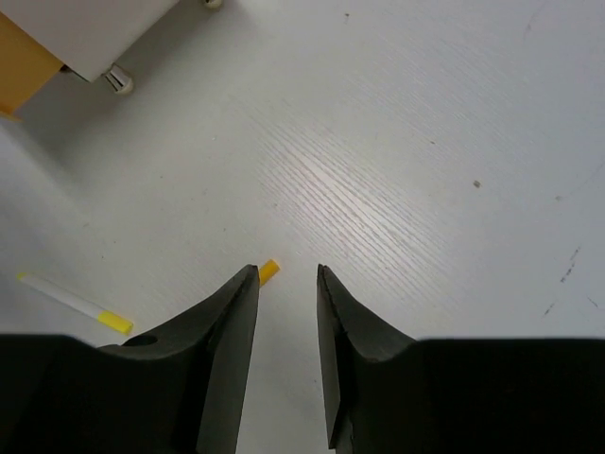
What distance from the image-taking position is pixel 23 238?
0.365 meters

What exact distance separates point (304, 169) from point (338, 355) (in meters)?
0.292

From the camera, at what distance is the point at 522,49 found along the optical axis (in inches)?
13.79

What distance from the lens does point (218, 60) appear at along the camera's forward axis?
0.369m

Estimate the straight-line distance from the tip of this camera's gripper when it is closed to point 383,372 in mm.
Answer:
106

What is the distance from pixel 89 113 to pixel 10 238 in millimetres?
148

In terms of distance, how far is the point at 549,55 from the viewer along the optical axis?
34.8 centimetres

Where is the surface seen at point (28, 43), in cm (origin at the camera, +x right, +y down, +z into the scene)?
(-18.2, -12.5, 24.3)

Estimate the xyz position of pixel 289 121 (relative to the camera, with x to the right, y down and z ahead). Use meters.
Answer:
(-0.013, -0.107, 0.358)

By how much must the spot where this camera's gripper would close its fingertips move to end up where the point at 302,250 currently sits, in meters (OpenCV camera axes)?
(0.006, 0.000, 0.196)

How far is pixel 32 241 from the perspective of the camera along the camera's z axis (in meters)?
0.364

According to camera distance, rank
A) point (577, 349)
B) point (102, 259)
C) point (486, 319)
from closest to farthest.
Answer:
point (577, 349), point (486, 319), point (102, 259)

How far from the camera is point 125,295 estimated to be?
353mm

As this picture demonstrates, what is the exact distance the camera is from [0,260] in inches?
14.36

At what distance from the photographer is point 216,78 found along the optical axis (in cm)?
36.7

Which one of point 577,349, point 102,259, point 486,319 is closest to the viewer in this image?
point 577,349

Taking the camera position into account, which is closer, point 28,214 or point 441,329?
point 441,329

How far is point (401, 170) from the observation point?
13.64 inches

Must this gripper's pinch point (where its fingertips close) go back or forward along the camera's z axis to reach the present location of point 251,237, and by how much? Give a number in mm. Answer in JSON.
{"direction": "forward", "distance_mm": 200}

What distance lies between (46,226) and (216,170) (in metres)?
0.179

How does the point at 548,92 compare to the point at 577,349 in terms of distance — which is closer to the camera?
the point at 577,349

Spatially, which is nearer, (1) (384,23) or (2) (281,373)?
(2) (281,373)

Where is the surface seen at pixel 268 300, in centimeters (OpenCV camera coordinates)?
(-3.1, 6.2, 34.3)

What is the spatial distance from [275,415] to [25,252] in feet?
0.957

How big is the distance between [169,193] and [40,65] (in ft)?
0.459

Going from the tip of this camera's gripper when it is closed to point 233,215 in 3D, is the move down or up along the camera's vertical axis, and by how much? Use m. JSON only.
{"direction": "up", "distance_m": 0.033}

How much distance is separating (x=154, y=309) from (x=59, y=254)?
11.3 centimetres
